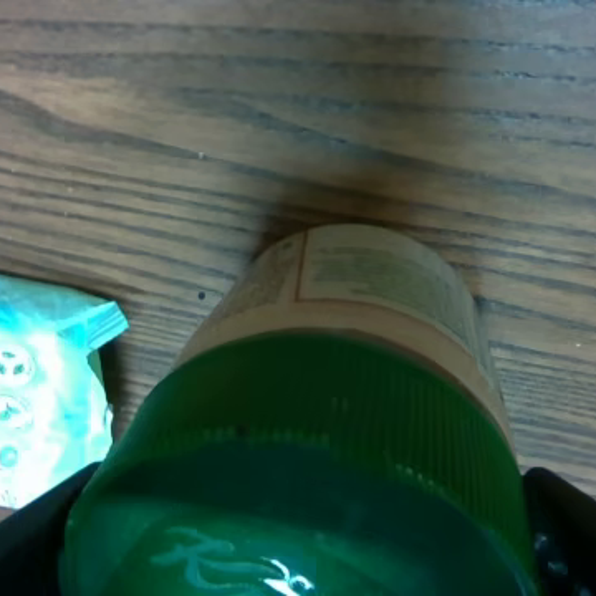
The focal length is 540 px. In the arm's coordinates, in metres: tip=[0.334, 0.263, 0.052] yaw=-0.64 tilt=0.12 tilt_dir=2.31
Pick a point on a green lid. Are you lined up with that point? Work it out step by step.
Green lid: pixel (308, 474)
Going straight down, the gripper lands at: (351, 339)
Gap right in the image ~ 0.002 m
Gap up in the image ~ 0.028 m, ignoring height (the point only appears below the landing spot because of the viewpoint)
Image right, in the arm's axes = (cos(yaw), sin(yaw)) = (cos(-0.64), sin(-0.64)) = (0.802, -0.597)
Image up, in the arm's axes = (-sin(yaw), cos(yaw)) = (0.597, 0.802)
Move = gap right * image right + gap up * image up = 0.002 * (0.802, -0.597) + 0.028 * (0.597, 0.802) = (0.018, 0.021) m
Target = tip + move = (0.334, 0.263) + (0.018, 0.021) = (0.352, 0.284) m
Length of the move = sqrt(0.018**2 + 0.021**2) = 0.028 m
Lined up (within 0.02 m)? 0.028 >= 0.02, so no
